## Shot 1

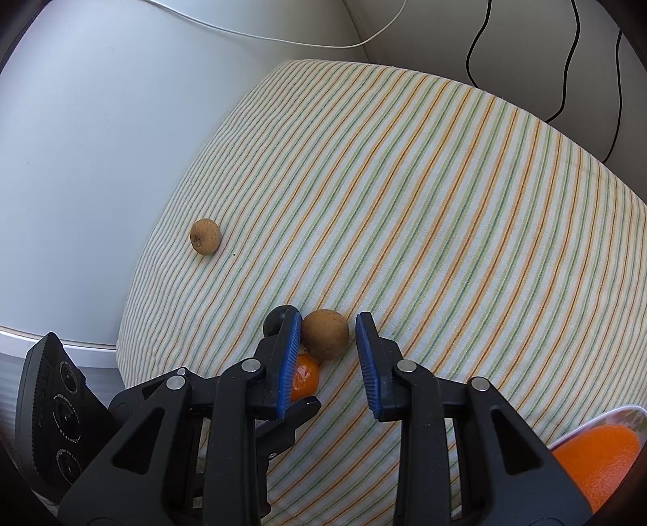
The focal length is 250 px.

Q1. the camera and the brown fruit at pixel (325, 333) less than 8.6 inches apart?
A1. Yes

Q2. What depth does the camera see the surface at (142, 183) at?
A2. Approximately 8 inches

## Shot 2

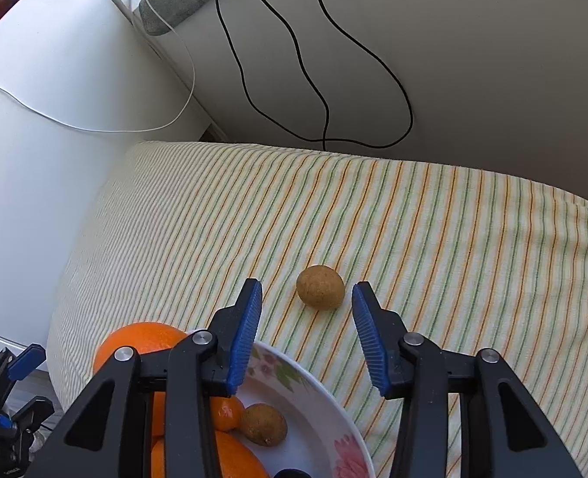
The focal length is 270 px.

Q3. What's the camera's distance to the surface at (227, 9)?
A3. Approximately 9 inches

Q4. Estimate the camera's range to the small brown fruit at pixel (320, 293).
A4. Approximately 6 inches

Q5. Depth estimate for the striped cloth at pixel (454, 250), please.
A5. Approximately 5 inches

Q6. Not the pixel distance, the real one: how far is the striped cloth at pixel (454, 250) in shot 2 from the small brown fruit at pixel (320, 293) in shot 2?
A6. Approximately 3 inches

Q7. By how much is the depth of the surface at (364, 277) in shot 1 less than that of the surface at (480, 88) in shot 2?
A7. 3 inches

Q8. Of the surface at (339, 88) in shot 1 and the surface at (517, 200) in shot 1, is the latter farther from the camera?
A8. No

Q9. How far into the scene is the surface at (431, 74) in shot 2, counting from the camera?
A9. Approximately 9 inches

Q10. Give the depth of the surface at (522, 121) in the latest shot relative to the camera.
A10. Approximately 8 inches

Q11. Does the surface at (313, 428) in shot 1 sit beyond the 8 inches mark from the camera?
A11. No

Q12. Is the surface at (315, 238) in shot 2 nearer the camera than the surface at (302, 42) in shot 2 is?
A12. Yes

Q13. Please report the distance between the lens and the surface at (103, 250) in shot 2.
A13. Approximately 12 inches

